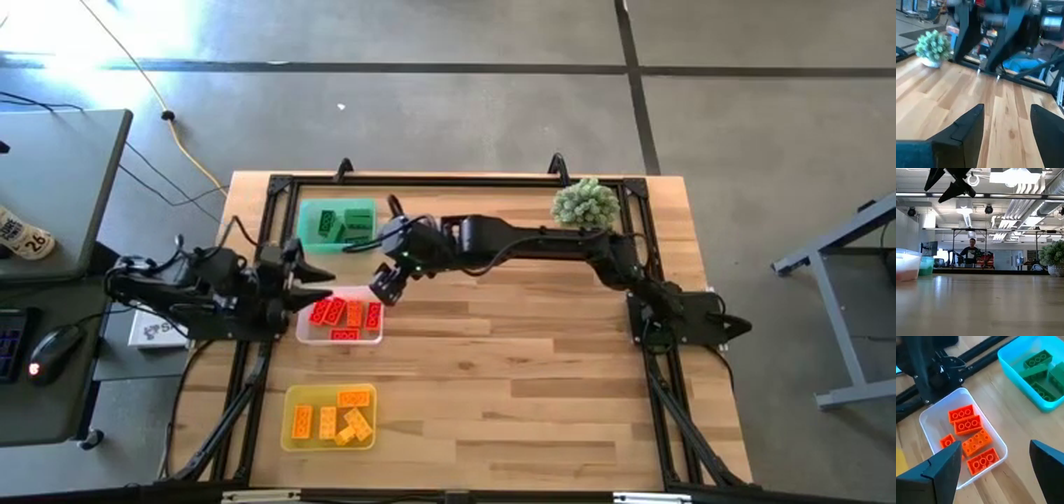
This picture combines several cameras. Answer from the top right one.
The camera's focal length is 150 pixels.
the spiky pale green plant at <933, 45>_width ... 13.2 centimetres.
